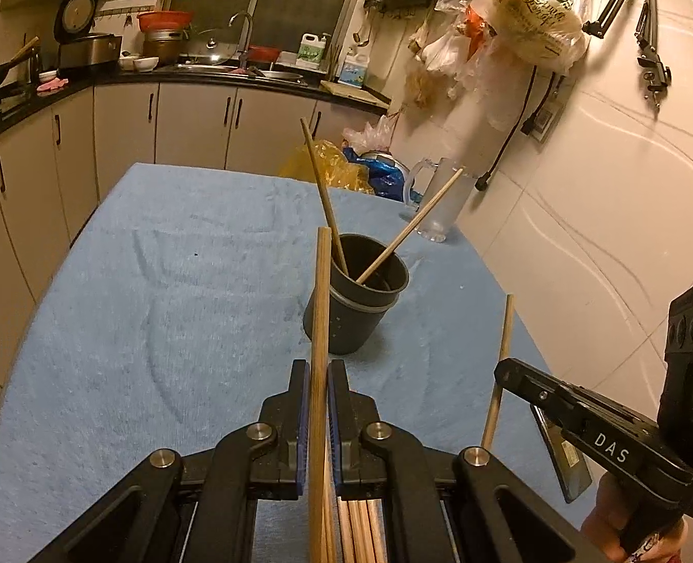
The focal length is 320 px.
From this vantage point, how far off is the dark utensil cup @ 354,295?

26.7 centimetres

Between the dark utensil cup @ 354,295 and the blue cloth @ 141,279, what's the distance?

23.7 centimetres

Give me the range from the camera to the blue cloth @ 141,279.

29.7 centimetres

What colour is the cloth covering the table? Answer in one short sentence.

The cloth is blue.

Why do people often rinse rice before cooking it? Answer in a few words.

To wash off excess starch

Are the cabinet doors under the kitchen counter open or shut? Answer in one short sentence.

The cabinet doors are shut.

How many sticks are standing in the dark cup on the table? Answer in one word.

Two

